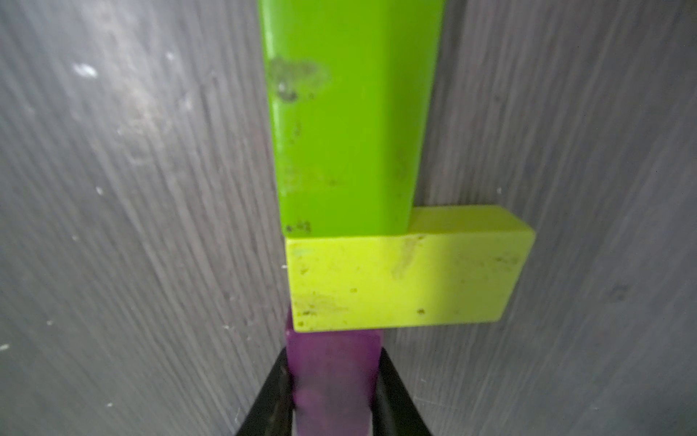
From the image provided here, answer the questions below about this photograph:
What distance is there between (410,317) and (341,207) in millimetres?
35

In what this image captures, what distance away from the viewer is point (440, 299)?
64mm

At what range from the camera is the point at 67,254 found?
7.0cm

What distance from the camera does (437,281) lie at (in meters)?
0.061

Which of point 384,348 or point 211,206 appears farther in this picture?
point 384,348

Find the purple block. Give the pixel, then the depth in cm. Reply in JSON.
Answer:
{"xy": [331, 347], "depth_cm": 7.2}

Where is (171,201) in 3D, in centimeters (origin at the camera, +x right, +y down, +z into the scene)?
(-4.3, -0.4, 6.4)

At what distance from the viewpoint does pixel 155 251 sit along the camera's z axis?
7.0 cm

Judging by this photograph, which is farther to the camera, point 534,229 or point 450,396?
point 450,396

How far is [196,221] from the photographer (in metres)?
0.067

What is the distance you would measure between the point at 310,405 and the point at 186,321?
49mm

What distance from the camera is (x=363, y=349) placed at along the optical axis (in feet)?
0.239

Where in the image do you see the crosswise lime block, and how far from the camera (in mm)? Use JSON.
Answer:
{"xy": [403, 279], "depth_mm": 60}

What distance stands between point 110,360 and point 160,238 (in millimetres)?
59

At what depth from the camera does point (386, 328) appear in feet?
0.289

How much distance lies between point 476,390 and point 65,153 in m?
0.161

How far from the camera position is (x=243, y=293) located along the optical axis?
0.078 m

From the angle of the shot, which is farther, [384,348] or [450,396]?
[450,396]

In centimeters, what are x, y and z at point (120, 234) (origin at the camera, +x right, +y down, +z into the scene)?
(-6.0, 0.4, 6.8)

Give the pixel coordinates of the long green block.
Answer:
[350,113]
